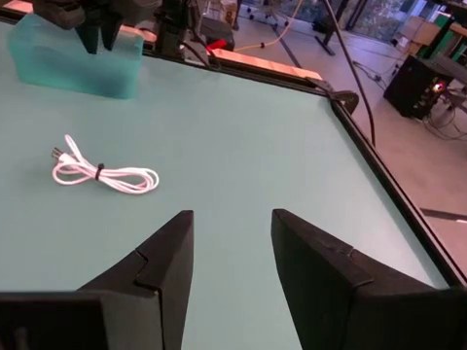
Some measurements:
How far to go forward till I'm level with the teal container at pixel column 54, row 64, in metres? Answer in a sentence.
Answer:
To be level with the teal container at pixel column 54, row 64, the gripper must still advance 0.380 metres.
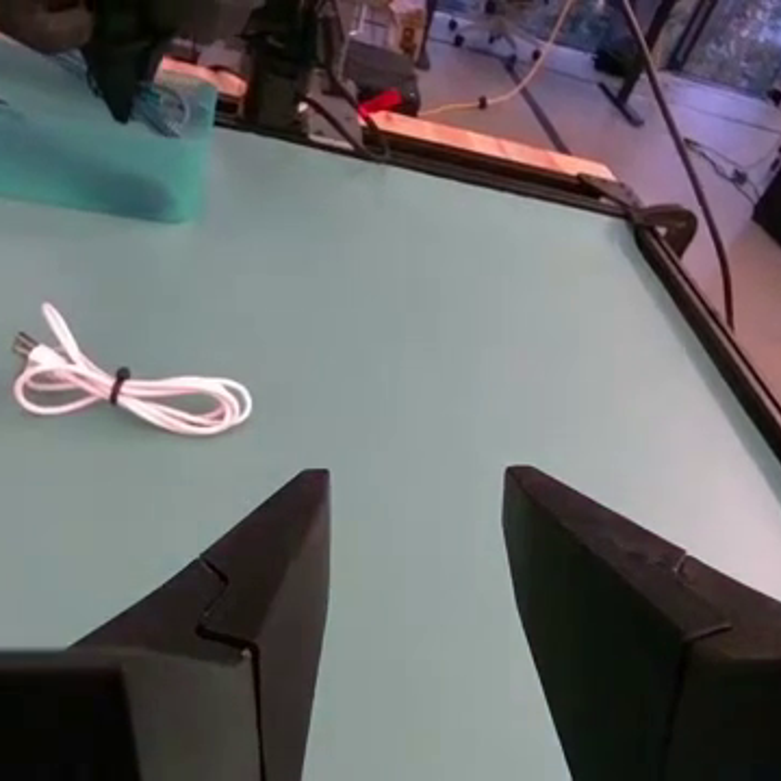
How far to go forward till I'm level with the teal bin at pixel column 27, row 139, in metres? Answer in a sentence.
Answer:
To be level with the teal bin at pixel column 27, row 139, the gripper must still advance 0.379 metres.
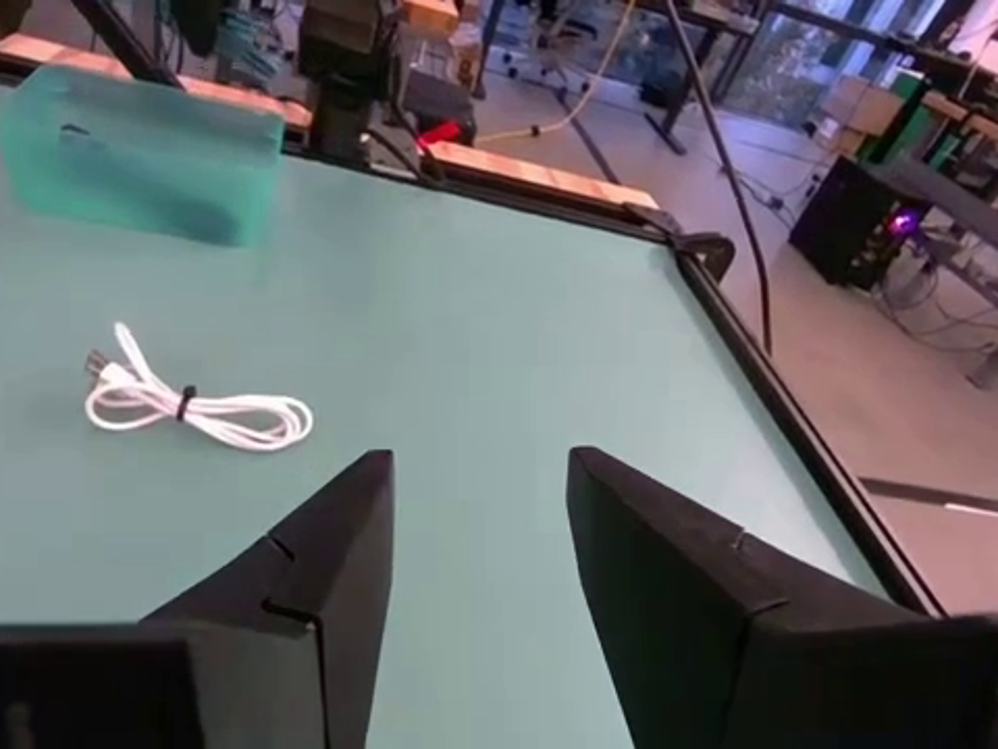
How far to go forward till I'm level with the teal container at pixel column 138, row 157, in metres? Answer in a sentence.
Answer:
To be level with the teal container at pixel column 138, row 157, the gripper must still advance 0.381 metres.
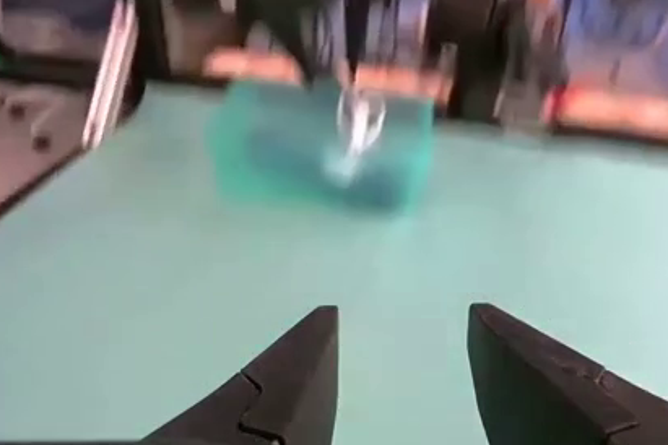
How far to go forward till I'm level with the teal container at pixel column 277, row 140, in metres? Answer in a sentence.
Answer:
To be level with the teal container at pixel column 277, row 140, the gripper must still advance 0.320 metres.
